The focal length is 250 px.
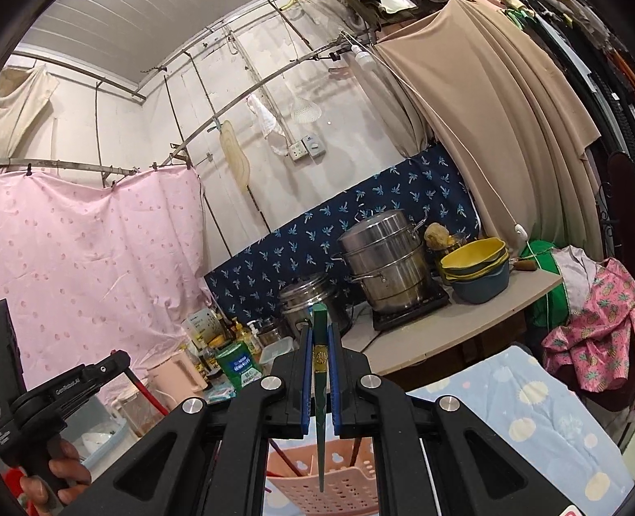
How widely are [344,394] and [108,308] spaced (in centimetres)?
102.8

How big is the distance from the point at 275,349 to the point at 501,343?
85.6 centimetres

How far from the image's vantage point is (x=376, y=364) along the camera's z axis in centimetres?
66.2

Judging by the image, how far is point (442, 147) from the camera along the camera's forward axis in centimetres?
100.1

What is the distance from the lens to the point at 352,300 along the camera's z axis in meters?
1.244

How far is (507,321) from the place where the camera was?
25.27 inches

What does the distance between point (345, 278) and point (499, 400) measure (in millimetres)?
933

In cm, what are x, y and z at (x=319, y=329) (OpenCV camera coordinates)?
(0.1, 3.3, 11.6)

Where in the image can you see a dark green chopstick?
(320, 388)

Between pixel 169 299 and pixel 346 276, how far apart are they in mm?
878

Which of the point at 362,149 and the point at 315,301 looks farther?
the point at 362,149

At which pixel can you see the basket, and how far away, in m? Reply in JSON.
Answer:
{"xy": [331, 487], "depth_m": 0.226}

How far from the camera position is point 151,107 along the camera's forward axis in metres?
1.401

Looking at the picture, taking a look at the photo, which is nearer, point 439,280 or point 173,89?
point 439,280

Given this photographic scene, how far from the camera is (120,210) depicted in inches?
37.59

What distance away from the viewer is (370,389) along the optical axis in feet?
0.235

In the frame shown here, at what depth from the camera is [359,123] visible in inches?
47.33

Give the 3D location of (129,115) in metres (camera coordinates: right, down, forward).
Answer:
(-1.400, -1.083, 1.279)

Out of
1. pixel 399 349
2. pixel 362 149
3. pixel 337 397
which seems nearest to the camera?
pixel 337 397
